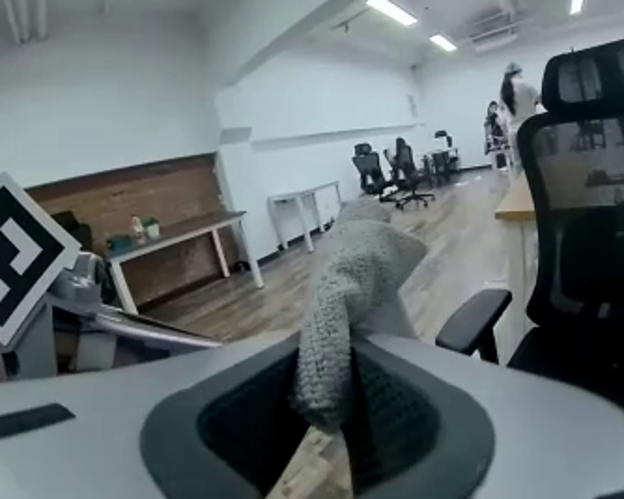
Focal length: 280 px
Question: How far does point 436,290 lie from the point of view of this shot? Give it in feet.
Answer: 6.1

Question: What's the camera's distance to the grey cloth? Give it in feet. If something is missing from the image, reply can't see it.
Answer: 0.4

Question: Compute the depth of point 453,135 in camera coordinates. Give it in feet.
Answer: 17.6

